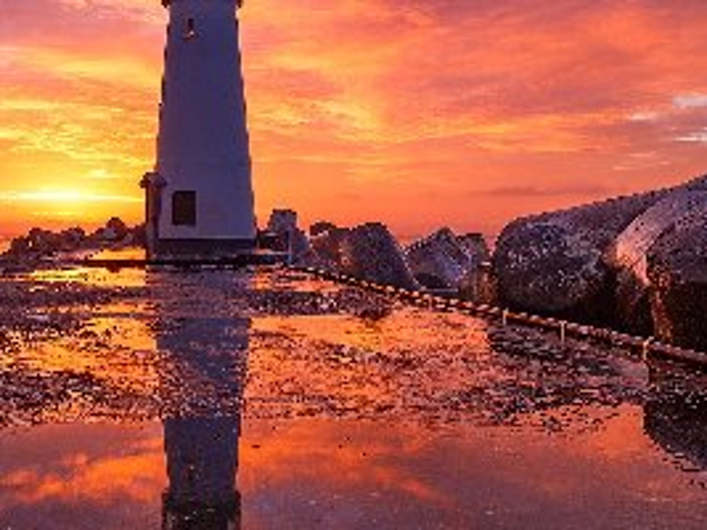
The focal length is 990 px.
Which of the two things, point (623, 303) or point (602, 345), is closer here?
point (602, 345)

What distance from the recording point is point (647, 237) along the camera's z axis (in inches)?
430

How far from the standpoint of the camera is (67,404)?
19.2ft

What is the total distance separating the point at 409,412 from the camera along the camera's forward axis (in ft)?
19.5

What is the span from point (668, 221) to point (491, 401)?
5.25 meters

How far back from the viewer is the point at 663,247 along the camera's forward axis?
9154 mm

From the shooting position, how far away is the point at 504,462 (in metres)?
4.70

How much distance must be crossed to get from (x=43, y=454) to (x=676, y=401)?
402cm

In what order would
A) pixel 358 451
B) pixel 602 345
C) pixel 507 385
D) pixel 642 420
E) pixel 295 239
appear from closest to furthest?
pixel 358 451 < pixel 642 420 < pixel 507 385 < pixel 602 345 < pixel 295 239

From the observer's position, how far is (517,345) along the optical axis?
957 centimetres

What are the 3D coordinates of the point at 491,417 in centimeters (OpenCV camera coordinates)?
(77, 88, 588)

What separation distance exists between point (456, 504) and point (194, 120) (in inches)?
818

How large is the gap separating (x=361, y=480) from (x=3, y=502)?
1481mm

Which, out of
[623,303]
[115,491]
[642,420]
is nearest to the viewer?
[115,491]

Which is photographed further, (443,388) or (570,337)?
(570,337)

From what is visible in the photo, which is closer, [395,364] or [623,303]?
[395,364]

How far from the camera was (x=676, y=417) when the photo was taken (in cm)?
605

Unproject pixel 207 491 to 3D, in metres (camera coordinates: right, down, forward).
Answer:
(-0.59, 0.92, 3.96)

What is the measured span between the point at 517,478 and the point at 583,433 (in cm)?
119

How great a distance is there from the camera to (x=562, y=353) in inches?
353

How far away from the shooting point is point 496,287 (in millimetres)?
13737

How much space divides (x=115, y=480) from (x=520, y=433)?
2.30 m

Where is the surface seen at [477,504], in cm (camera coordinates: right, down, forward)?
(47, 93, 395)
